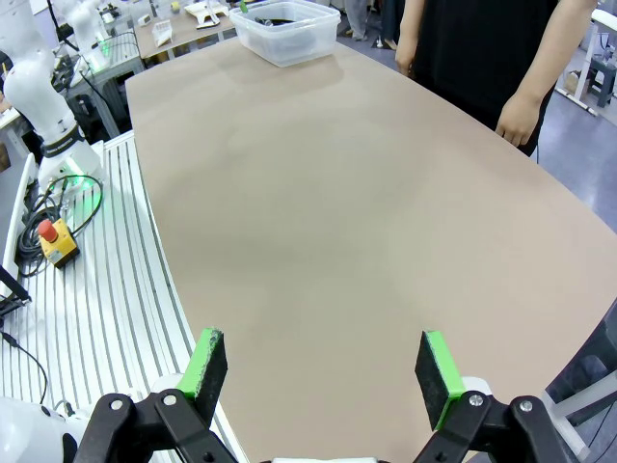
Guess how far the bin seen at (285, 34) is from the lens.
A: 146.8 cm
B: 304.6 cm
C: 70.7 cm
C
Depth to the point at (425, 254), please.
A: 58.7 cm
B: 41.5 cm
B
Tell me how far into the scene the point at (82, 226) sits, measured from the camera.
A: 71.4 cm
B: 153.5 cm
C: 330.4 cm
A
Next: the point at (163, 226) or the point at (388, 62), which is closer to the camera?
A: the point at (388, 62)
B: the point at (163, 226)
B
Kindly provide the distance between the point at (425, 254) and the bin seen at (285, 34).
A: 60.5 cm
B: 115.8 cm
A
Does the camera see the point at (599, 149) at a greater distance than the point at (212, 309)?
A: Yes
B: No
A
